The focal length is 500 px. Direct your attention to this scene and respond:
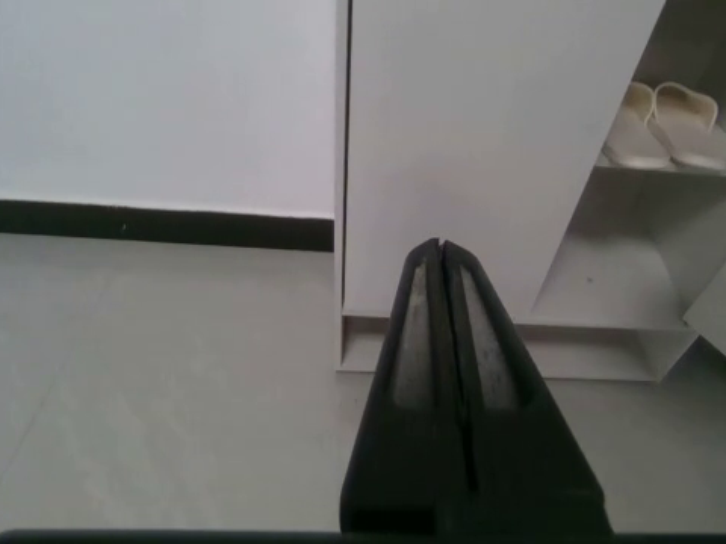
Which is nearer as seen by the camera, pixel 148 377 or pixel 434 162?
pixel 434 162

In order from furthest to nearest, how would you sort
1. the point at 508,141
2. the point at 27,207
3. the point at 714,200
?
the point at 27,207 > the point at 714,200 > the point at 508,141

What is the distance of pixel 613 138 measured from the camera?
547 mm

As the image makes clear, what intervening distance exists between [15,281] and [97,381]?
0.264 m

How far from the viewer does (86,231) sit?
0.899m

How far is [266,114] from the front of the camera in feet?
2.436

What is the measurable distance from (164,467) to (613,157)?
650 mm

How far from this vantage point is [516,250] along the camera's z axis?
54.7 cm

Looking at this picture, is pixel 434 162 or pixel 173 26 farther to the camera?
pixel 173 26

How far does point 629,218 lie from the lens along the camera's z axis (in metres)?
0.803

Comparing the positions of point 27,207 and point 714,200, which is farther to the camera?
point 27,207

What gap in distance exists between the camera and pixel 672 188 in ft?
2.388

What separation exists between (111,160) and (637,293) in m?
0.827

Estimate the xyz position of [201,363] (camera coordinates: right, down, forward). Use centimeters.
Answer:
(-23.4, 13.3, 74.4)

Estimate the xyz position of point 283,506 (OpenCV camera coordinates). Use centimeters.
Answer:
(-9.5, 28.2, 60.1)

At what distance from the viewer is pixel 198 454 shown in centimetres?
64.6

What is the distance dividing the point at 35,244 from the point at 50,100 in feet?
0.909

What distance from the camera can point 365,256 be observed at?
1.805 feet

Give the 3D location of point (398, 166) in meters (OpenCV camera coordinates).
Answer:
(0.034, -0.100, 0.469)

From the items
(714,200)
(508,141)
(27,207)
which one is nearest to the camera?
(508,141)

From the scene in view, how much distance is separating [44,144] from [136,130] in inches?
5.93

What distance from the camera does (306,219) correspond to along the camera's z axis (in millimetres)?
867

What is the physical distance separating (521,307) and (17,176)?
81.0cm
